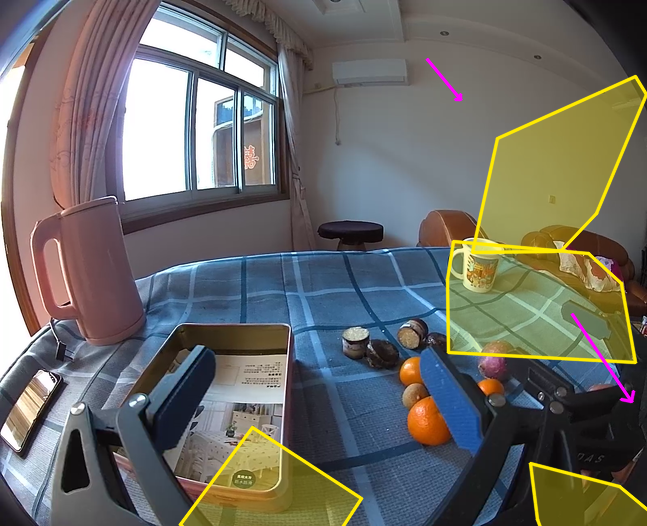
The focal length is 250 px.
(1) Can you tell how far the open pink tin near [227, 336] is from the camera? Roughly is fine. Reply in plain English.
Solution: Close to 0.3 meters.
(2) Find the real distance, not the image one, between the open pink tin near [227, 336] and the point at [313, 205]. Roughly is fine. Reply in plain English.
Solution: Roughly 2.6 meters in a straight line.
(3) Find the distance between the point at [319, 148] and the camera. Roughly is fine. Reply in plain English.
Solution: Estimated at 2.4 meters.
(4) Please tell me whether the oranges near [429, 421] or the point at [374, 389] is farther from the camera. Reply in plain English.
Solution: The point at [374, 389], by depth.
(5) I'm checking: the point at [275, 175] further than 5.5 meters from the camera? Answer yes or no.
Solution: no
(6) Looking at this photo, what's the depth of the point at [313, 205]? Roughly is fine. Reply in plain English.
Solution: Roughly 2.7 meters from the viewpoint.
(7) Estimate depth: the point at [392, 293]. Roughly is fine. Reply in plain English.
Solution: The point at [392, 293] sits about 0.5 meters away.
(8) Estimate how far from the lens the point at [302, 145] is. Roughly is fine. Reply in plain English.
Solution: Looks like 2.5 meters.
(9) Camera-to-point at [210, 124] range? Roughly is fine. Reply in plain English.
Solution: About 1.4 meters from the camera.
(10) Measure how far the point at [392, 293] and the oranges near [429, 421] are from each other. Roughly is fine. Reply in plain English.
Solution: It comes to 0.3 meters.
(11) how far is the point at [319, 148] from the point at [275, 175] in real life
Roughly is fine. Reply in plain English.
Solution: Looks like 0.6 meters.
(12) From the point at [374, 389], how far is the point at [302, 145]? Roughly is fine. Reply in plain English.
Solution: My estimate is 2.7 meters.
